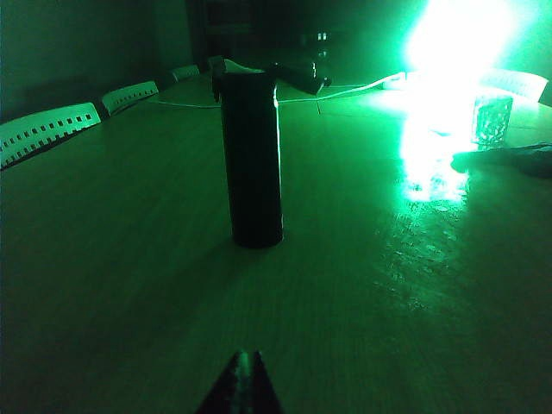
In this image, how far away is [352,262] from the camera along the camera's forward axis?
42.7 cm

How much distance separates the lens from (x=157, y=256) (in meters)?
0.473

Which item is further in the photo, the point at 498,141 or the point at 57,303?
the point at 498,141

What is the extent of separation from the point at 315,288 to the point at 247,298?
0.067m

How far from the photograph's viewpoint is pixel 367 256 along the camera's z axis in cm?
43.6

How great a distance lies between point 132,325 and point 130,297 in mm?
46

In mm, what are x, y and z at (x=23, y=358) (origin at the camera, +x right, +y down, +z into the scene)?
(-218, 129, 332)

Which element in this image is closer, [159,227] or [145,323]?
[145,323]

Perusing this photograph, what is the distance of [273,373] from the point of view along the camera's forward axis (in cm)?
29.6

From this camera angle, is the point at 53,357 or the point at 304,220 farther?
the point at 304,220

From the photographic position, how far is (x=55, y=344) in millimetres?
345

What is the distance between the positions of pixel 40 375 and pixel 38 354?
26 mm

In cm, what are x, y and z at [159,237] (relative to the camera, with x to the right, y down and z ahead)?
(-16.0, 4.2, 51.9)

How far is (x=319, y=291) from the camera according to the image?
38.4 centimetres

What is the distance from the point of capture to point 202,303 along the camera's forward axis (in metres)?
0.381

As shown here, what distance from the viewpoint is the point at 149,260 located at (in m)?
0.463

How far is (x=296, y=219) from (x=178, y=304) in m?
0.211

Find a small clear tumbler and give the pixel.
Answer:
(492,117)
